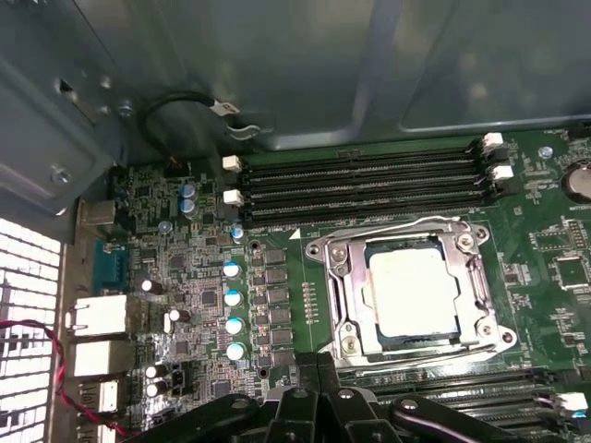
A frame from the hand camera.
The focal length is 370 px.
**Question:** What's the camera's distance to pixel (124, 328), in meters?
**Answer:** About 0.163 meters.

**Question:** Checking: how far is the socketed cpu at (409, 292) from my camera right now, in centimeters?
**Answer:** About 18.7 centimeters.

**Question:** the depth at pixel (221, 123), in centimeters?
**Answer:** About 19.0 centimeters.

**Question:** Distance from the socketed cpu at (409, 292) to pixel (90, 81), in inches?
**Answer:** About 6.8 inches.

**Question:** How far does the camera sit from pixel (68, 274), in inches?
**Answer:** About 6.5 inches.

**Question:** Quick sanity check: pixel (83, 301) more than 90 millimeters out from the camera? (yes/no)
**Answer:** Yes.

